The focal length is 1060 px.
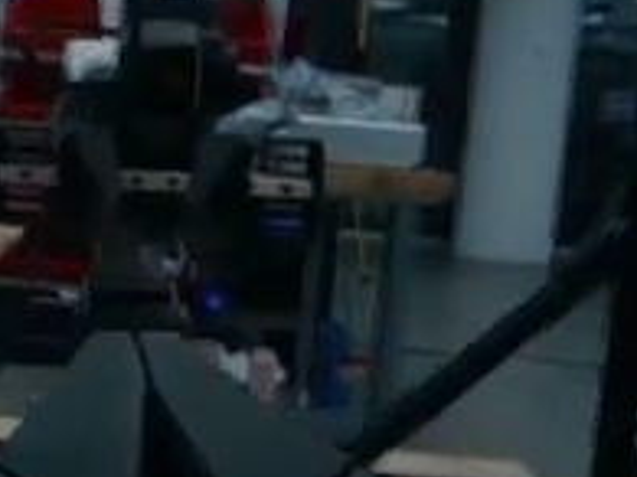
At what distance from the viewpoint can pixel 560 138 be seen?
16.252 ft

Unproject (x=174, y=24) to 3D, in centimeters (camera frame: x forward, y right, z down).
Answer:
(57.9, -7.9, -11.8)

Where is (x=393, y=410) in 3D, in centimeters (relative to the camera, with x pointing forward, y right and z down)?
(80.6, 4.9, 12.4)

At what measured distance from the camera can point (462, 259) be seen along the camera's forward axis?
16.068ft

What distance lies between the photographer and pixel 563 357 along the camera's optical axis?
417.1 centimetres

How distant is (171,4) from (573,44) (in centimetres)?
455.2

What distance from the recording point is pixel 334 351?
3570 mm

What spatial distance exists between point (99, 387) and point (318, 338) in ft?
11.376

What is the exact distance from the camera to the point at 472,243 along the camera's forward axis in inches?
192.30

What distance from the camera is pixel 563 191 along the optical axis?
495.8 cm

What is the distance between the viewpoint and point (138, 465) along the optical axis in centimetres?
7.5

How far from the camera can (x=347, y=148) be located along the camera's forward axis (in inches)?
101.17

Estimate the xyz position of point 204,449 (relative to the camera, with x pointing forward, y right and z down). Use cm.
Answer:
(7.9, -0.9, 1.5)

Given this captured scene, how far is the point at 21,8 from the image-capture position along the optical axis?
4314mm
